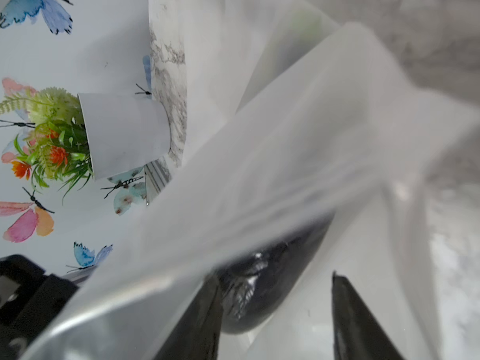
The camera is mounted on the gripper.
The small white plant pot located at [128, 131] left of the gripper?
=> Yes.
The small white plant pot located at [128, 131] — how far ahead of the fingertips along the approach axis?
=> 0.295 m.
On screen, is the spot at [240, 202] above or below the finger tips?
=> Above.
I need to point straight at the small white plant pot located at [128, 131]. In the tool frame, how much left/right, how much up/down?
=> 0.211 m left and 0.072 m down.
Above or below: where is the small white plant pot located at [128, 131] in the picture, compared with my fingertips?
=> Above.
